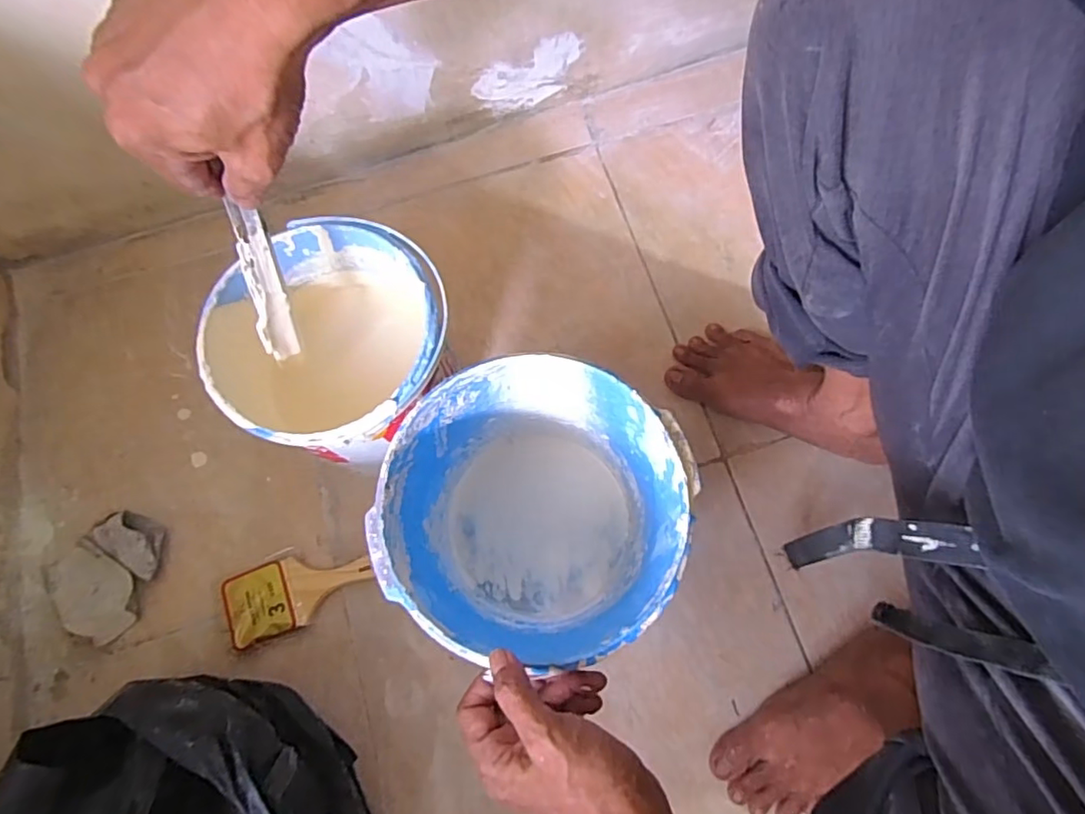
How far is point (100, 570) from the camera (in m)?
0.54
